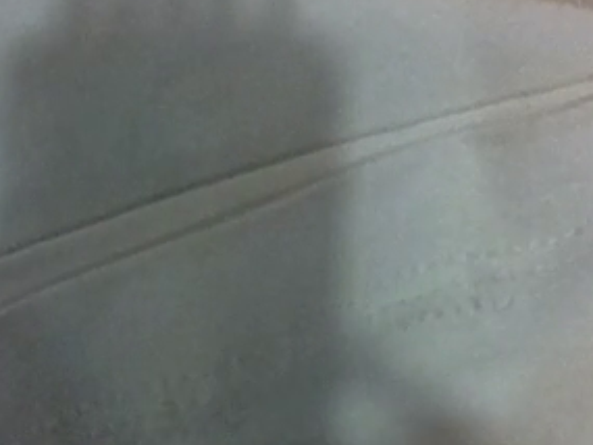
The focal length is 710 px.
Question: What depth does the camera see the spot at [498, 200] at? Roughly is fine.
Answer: 3 in

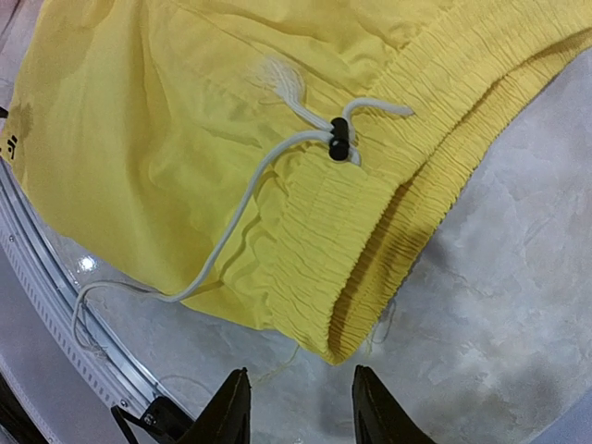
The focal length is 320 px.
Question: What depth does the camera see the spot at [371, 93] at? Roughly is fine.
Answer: 6 in

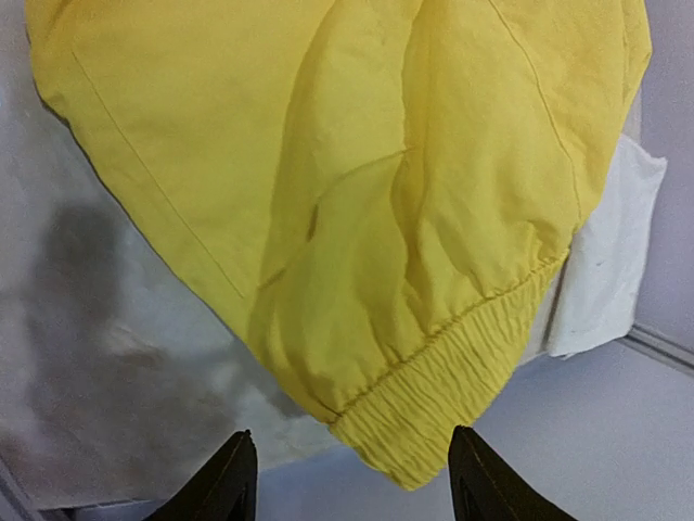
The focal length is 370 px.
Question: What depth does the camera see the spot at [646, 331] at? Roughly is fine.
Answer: 17 in

